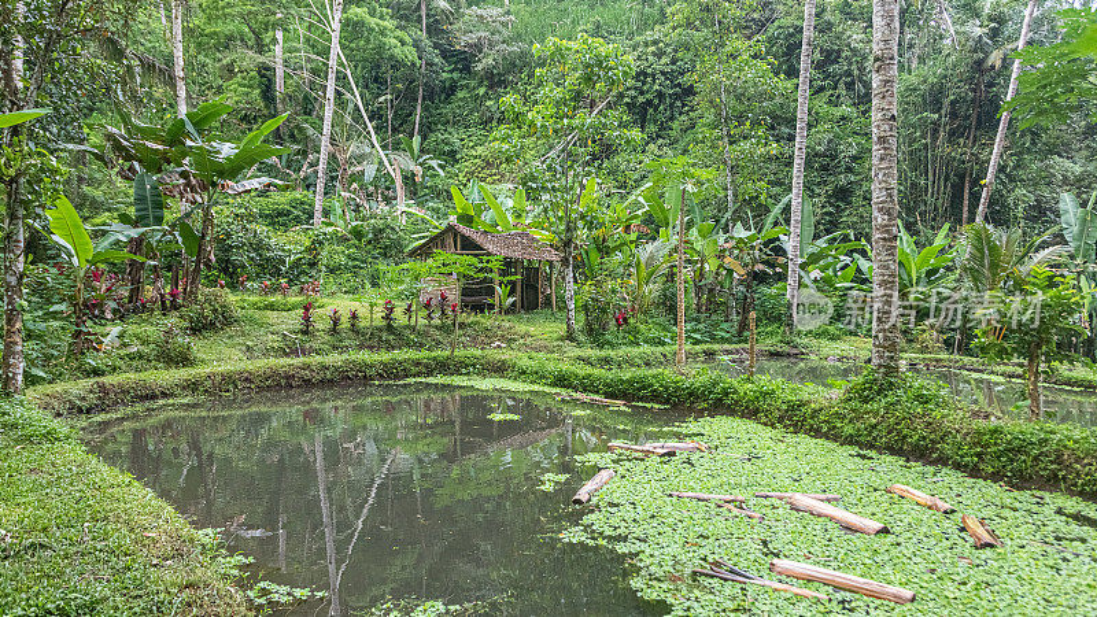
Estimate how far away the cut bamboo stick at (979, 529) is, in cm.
319.4
